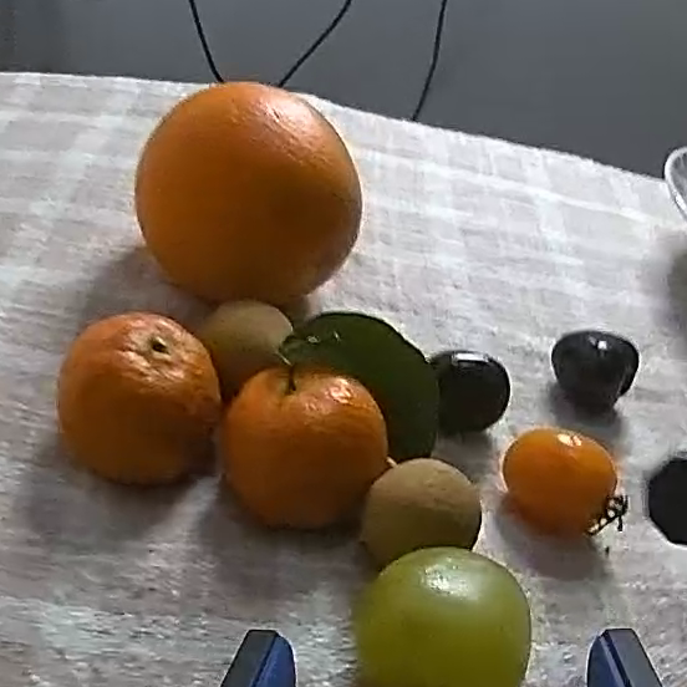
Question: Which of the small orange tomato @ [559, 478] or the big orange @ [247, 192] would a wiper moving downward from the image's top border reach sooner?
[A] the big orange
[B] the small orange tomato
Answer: [A] the big orange

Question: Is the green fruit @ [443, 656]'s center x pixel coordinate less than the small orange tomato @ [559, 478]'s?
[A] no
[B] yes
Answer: [B] yes

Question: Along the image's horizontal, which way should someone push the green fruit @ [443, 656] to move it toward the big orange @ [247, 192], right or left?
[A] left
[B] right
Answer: [A] left

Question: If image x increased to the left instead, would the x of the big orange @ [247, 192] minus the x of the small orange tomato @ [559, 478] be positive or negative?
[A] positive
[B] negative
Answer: [A] positive

